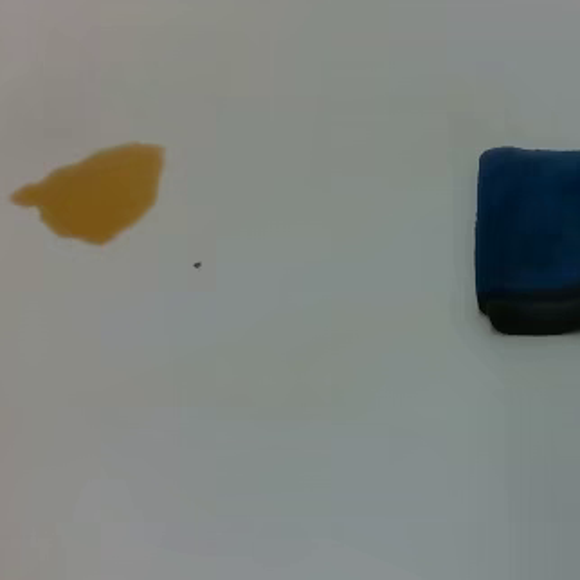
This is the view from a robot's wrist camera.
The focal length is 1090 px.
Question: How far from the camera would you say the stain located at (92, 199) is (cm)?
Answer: Close to 61.9 centimetres.

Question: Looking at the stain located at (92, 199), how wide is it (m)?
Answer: About 0.070 metres.

